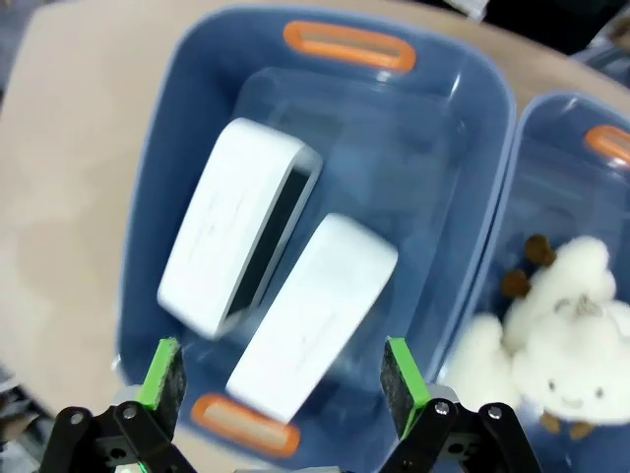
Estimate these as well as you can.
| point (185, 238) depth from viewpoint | 21.2 cm |
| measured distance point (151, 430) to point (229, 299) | 13.3 cm |
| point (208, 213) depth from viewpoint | 20.6 cm |
